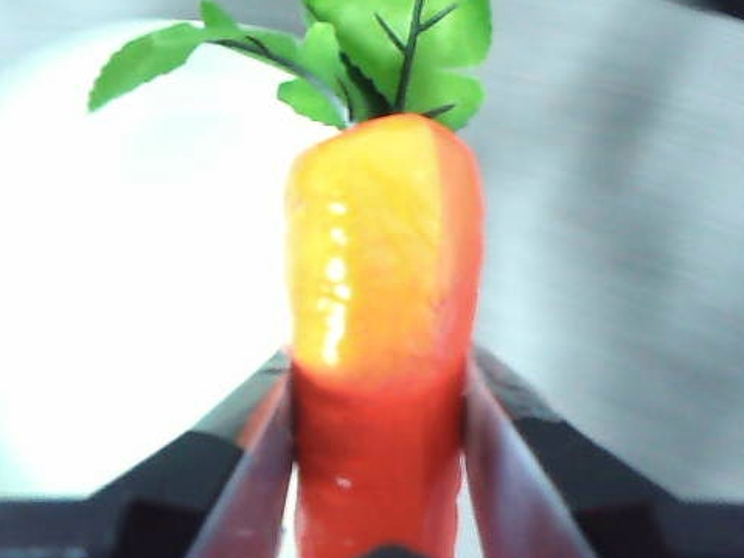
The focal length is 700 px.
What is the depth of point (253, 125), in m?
0.275
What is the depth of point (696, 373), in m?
0.213
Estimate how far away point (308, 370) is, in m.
0.132
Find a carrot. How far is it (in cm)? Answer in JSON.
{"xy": [384, 198], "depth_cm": 12.7}
